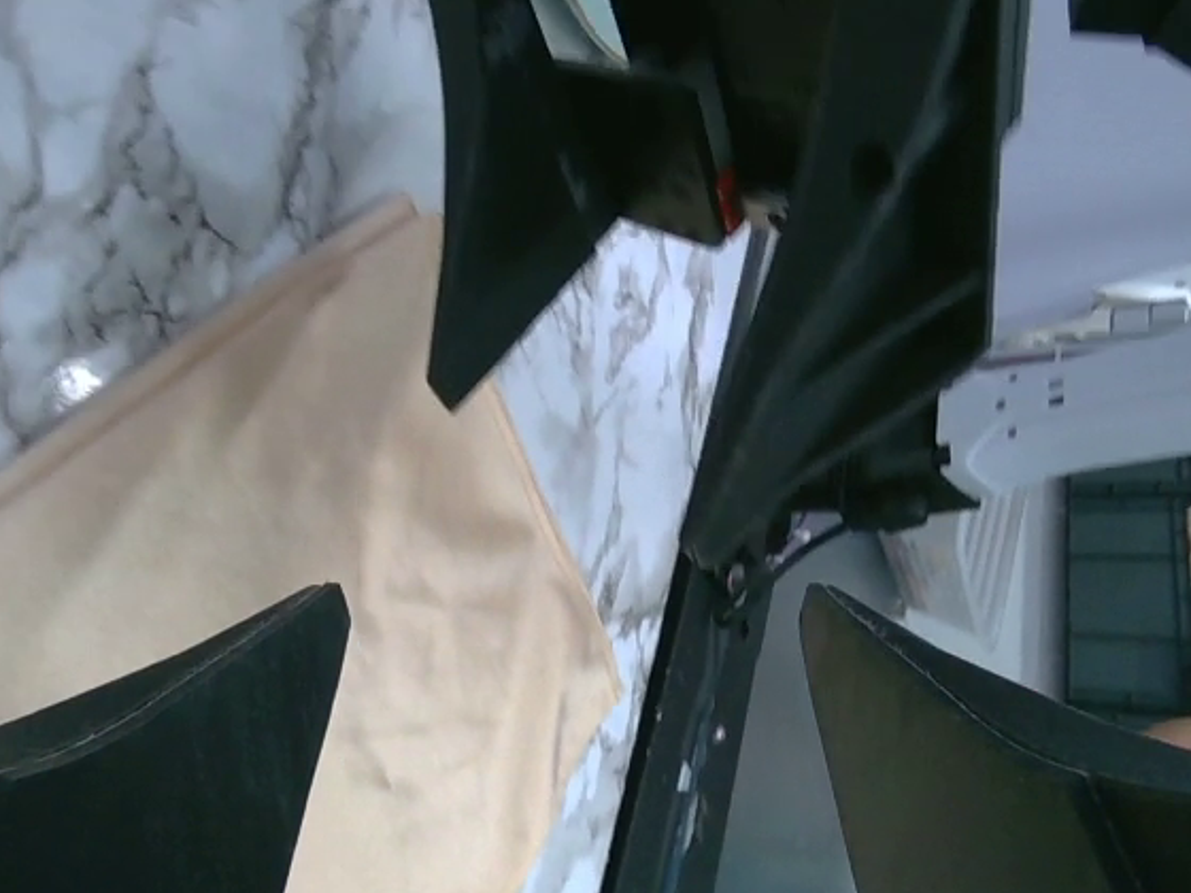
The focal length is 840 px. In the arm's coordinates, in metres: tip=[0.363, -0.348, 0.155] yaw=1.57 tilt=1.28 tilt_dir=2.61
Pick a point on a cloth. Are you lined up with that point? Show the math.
Cloth: pixel (281, 453)
Where the gripper would land, going straight down: (143, 591)
Error right in the image ≈ 0.041 m
Error up in the image ≈ 0.041 m
Image right, in the arm's axes = (cos(yaw), sin(yaw)) = (cos(1.57), sin(1.57)) = (0.001, 1.000)
Image up, in the arm's axes = (-sin(yaw), cos(yaw)) = (-1.000, 0.001)
Move = error right · image right + error up · image up = 0.041 · (0.001, 1.000) + 0.041 · (-1.000, 0.001) = (-0.041, 0.041) m
Target = tip + move = (0.363, -0.348) + (-0.041, 0.041) = (0.322, -0.307) m
Length of the move = √((-0.041)² + 0.041²) = 0.058 m
Lined up (within 0.02 m)? 0.058 ≥ 0.02, so no
